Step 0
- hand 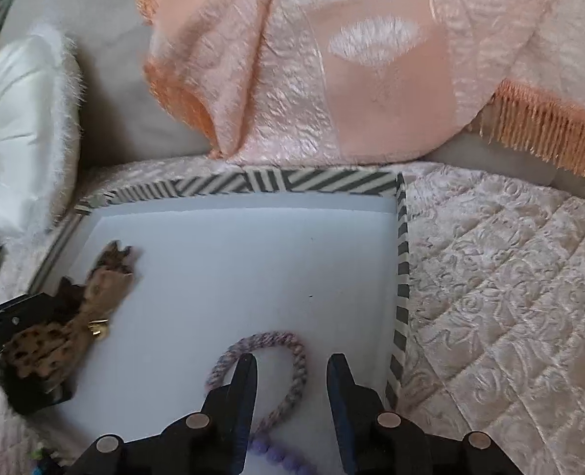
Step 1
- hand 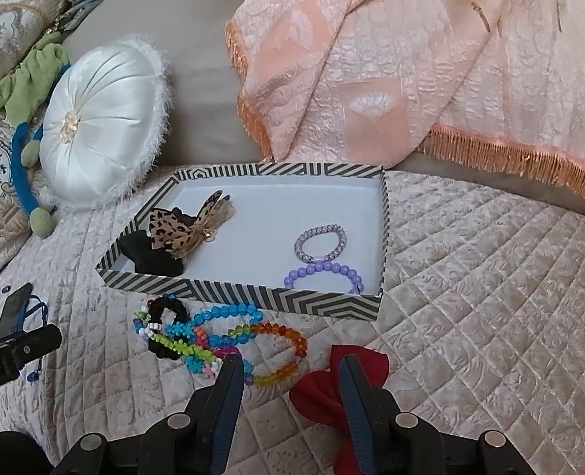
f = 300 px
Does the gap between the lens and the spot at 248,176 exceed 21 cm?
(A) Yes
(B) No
A
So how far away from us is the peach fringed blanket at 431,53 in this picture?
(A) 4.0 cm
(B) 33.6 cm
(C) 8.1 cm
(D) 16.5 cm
B
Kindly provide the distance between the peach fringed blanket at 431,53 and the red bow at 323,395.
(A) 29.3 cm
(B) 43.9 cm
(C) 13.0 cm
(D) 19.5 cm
B
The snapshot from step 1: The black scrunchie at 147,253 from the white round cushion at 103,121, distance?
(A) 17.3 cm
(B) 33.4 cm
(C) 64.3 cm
B
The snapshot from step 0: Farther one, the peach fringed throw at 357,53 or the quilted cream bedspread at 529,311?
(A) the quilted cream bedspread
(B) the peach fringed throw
B
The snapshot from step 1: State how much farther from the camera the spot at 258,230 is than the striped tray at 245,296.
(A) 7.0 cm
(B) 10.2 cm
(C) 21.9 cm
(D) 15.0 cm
B
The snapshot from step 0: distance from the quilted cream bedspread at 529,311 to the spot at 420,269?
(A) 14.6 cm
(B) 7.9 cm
B
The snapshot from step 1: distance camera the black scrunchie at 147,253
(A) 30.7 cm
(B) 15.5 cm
A
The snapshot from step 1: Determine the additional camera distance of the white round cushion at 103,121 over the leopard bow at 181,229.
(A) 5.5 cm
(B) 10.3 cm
B
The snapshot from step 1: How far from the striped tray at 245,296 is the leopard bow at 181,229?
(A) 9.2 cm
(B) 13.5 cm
B
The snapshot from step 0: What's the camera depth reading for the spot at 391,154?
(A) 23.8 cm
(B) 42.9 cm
A
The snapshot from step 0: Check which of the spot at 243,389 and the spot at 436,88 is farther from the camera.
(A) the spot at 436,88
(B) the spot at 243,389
A
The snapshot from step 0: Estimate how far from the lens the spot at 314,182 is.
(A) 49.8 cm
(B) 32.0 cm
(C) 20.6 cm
C
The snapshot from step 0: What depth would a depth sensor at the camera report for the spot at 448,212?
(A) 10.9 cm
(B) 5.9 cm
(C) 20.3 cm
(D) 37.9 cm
C
